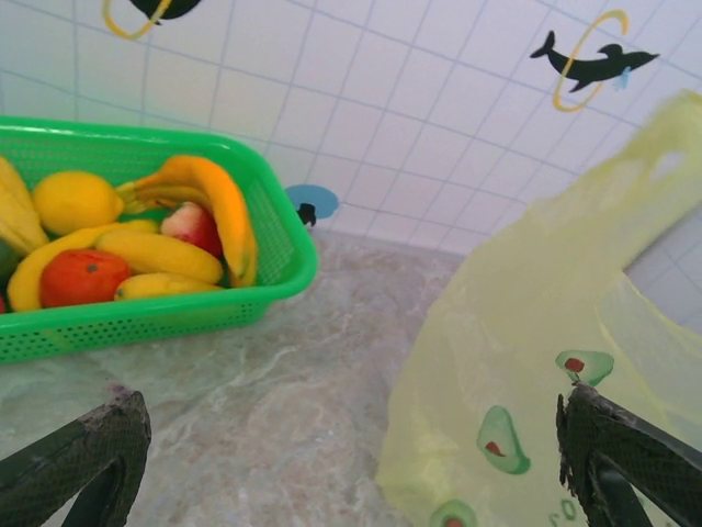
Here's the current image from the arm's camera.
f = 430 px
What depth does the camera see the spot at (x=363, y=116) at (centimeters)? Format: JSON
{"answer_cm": 56.1}
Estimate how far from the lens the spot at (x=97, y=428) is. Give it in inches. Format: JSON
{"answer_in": 3.0}
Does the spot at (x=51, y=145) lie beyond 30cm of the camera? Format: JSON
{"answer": true}
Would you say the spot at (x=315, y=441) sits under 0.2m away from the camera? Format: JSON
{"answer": false}
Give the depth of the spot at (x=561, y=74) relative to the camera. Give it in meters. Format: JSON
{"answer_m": 0.562}
